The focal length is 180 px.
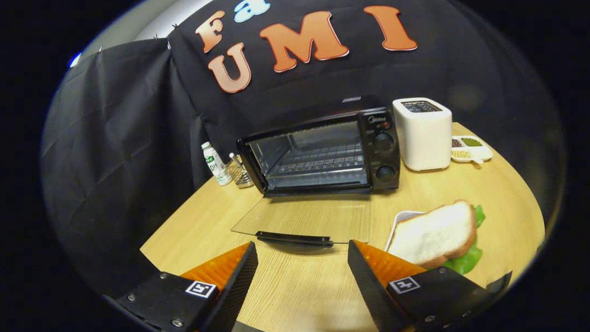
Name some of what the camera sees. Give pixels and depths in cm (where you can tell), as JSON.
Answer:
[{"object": "sandwich", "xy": [437, 235]}, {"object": "toaster oven", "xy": [324, 150]}, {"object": "desk", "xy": [301, 296], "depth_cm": 20.4}]

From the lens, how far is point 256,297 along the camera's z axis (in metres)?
0.220

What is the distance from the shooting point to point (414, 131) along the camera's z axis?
309mm

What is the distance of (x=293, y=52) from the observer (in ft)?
2.053

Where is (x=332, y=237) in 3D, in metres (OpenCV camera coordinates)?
(0.066, 0.144, 0.289)

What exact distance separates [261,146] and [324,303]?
38.8 cm

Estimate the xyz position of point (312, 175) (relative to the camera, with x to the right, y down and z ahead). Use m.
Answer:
(0.042, 0.025, 0.419)

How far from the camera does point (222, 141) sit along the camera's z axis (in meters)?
1.083

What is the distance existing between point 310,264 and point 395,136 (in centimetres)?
28.1

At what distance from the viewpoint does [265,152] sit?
1.433 ft

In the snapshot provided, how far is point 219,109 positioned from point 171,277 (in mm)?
1055

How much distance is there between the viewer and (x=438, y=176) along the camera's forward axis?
305 millimetres

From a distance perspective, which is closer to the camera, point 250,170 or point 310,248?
point 310,248

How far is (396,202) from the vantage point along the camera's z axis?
0.991ft

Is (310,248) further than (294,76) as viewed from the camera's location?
No

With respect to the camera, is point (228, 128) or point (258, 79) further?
point (228, 128)

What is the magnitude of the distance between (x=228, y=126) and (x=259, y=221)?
80.0 cm

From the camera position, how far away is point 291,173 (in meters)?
0.442
